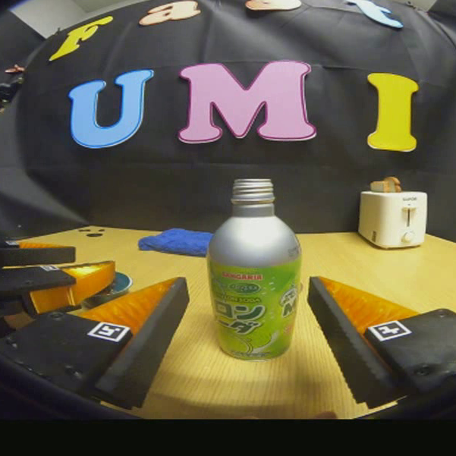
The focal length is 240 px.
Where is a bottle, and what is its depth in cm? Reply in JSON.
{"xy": [255, 246], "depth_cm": 14.4}
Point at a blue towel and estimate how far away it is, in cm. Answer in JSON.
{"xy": [177, 241], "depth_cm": 56.0}
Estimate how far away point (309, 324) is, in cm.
23.2
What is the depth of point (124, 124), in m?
0.600
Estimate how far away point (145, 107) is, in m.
0.602
